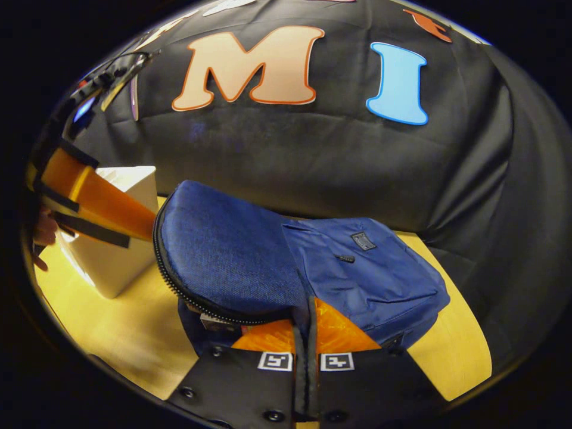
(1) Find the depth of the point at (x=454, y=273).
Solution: 48.7 cm
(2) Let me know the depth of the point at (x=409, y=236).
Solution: 48.7 cm
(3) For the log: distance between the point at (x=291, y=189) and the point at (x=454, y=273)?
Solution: 71.0 cm
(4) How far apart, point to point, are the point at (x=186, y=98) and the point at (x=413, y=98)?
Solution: 61.7 cm
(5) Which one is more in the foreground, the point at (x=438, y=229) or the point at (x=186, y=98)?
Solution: the point at (x=186, y=98)
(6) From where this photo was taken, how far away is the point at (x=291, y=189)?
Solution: 50.4 cm
